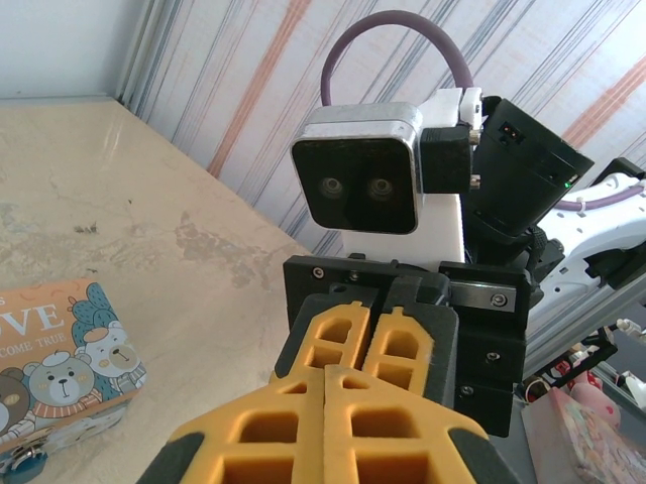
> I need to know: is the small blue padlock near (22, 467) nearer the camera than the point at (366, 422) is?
No.
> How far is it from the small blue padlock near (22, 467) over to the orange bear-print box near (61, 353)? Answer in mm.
83
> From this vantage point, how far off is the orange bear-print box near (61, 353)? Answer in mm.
322
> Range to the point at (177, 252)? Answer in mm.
587
